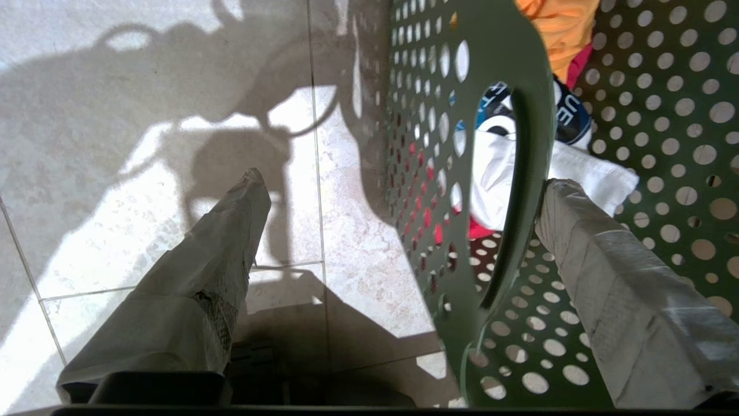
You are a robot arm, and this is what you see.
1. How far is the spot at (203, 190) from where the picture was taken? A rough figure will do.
The depth is 0.47 meters.
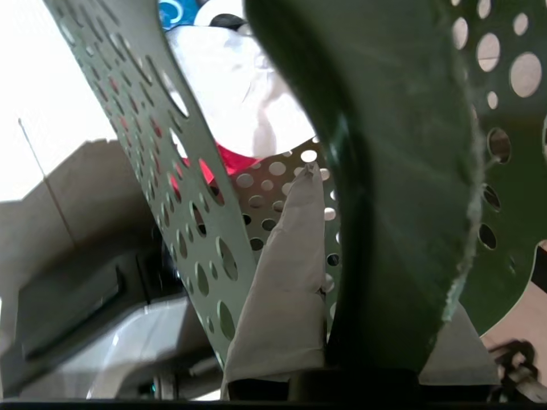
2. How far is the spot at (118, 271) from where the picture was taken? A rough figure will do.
The depth is 0.38 meters.
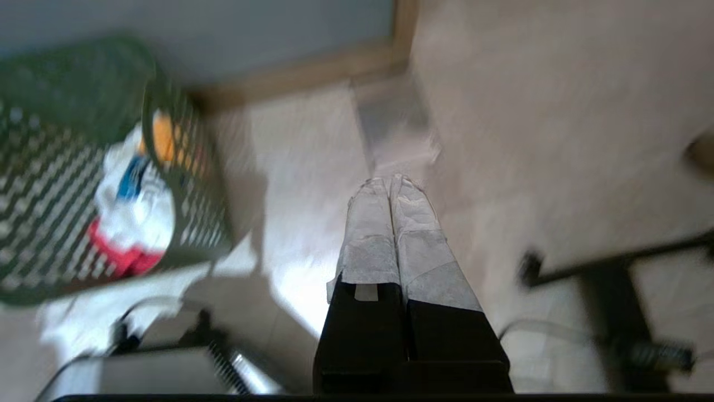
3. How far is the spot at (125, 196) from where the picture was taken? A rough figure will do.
The depth is 0.70 meters.
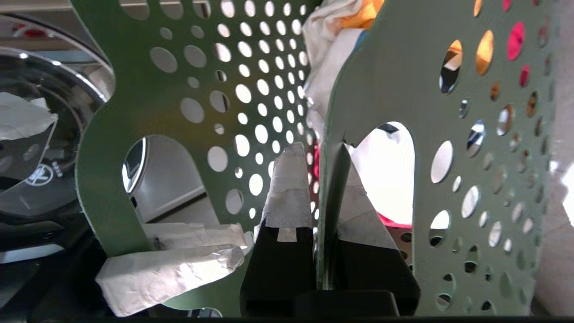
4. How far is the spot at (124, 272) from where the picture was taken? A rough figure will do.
The depth is 0.13 meters.
